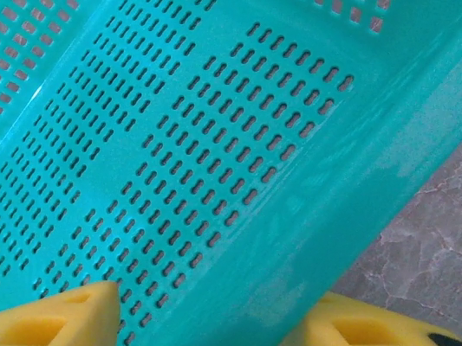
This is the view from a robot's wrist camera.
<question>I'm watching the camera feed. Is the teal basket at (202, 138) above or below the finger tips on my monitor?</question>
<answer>above</answer>
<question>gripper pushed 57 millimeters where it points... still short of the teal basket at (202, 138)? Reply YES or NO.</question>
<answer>YES</answer>
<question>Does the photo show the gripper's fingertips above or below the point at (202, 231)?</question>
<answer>below</answer>
